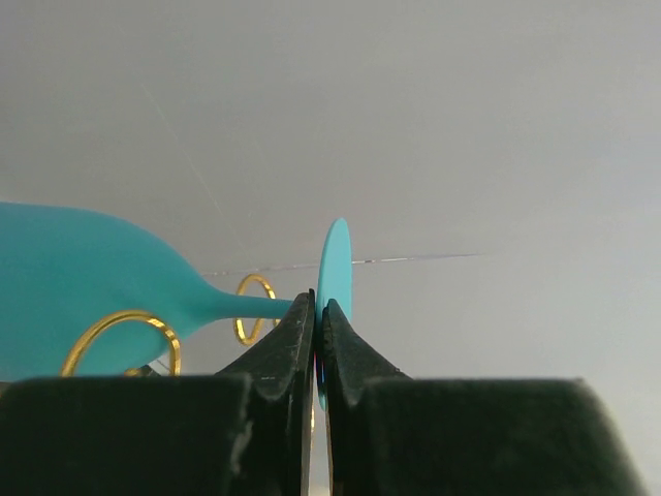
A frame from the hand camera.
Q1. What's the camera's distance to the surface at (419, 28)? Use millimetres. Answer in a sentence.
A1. Measured from the camera, the surface at (419, 28) is 269 mm away.

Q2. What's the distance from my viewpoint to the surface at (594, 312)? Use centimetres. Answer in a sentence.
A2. The range from the camera to the surface at (594, 312) is 48.9 cm.

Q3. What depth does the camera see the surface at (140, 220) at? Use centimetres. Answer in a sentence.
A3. The z-distance from the camera to the surface at (140, 220) is 43.4 cm.

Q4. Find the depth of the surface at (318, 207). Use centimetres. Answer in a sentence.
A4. Measured from the camera, the surface at (318, 207) is 40.3 cm away.

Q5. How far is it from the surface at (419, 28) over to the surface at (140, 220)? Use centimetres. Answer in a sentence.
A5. The segment joining the surface at (419, 28) and the surface at (140, 220) has a length of 33.0 cm.

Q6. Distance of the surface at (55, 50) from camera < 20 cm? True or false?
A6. False

